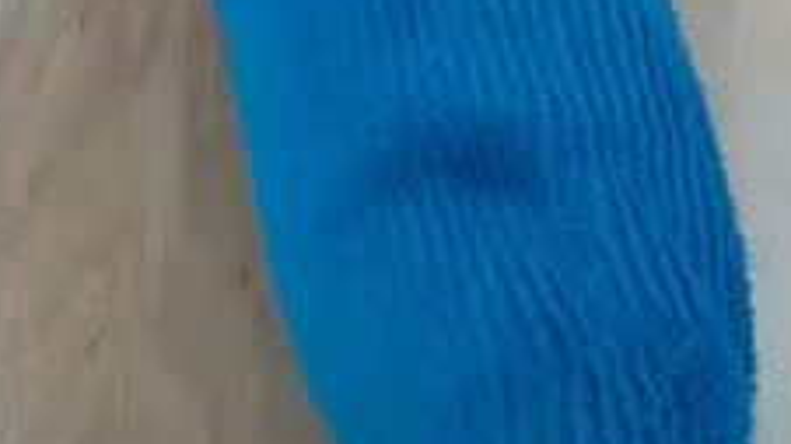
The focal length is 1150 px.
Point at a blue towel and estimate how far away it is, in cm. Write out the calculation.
Pixel: (495, 197)
Endpoints: (328, 419), (750, 317)
Size in the image = √((750 − 328)² + (419 − 317)²) = 434 px
Actual size ≈ 3.8 cm
Distance = focal length × actual size ÷ size in the image = 1150 × 3.8 ÷ 434 = 10.1 cm
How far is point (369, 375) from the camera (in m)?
0.10
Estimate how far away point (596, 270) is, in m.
0.10
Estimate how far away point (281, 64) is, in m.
0.11
